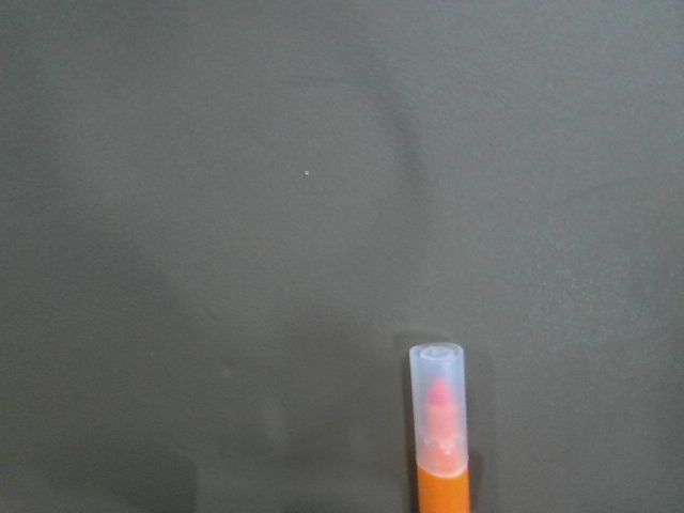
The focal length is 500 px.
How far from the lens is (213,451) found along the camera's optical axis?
0.505ft

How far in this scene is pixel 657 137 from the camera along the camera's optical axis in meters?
0.145

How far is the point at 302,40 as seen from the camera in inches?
5.38

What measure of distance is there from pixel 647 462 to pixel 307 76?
16.2cm

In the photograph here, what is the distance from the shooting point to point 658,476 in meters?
0.163

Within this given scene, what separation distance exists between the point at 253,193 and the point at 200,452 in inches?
3.21

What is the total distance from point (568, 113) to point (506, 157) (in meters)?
0.021

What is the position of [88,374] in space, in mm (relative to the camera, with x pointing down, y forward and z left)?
(35, 149, 76)

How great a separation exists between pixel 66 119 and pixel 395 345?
0.374 ft

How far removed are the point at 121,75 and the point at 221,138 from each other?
31mm

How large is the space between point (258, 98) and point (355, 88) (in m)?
0.027

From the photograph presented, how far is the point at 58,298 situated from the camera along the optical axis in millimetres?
145

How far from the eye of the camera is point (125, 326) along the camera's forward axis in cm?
14.7

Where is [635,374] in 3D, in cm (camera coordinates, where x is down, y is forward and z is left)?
(3.6, 15.7, -9.2)

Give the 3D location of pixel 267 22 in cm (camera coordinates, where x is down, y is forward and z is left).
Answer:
(-6.4, 13.5, 2.0)

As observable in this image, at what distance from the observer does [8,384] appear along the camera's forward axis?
14.8 cm

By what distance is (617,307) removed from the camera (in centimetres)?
15.3

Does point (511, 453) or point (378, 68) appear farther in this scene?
point (511, 453)

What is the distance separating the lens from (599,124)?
14.4cm
